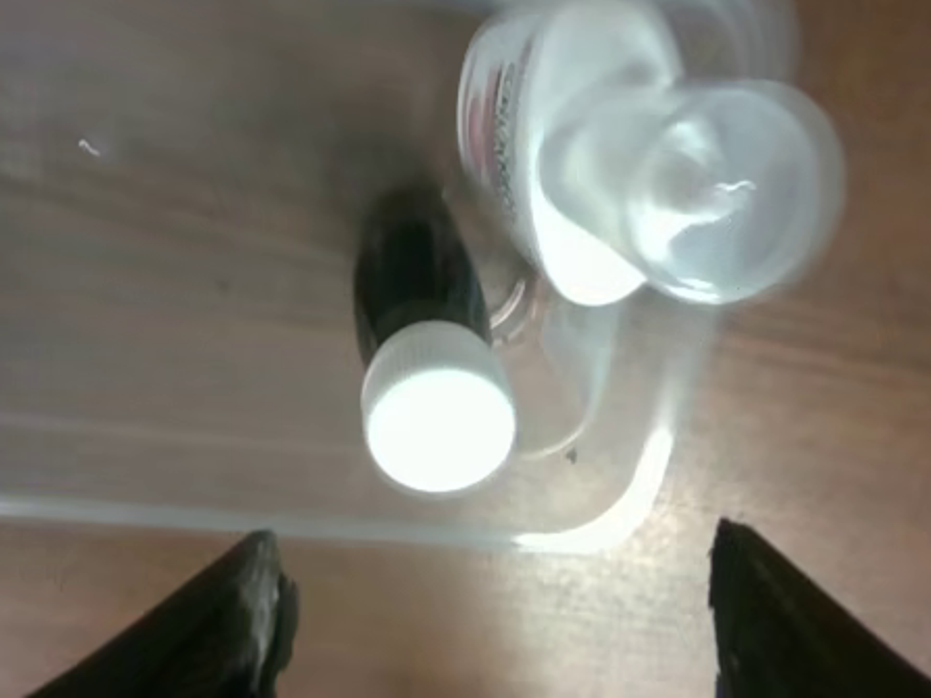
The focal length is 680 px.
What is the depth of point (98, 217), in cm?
22.3
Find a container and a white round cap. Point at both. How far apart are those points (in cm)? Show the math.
Container: at (117, 132), depth ≈ 21.4 cm
White round cap: at (438, 403), depth ≈ 13.3 cm
Gap in the image plane ≈ 13.1 cm
Depth gap = 21.4 - 13.3 = 8.1 cm
Total distance = √(gap in the image plane² + depth gap²) = √(13.1² + 8.1²) = 15.4 cm
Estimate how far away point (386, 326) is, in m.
0.157
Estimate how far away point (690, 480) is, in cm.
28.7
